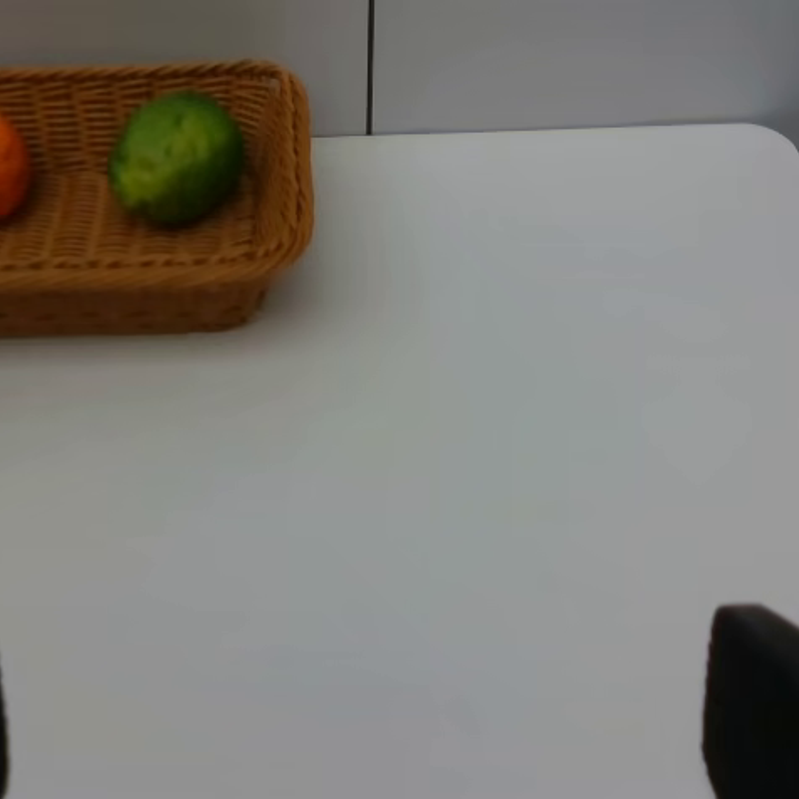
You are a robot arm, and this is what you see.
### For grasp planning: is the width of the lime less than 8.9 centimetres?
yep

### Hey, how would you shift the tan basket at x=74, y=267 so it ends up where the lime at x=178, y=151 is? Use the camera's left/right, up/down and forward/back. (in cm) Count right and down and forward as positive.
+4.1, -7.3, +6.8

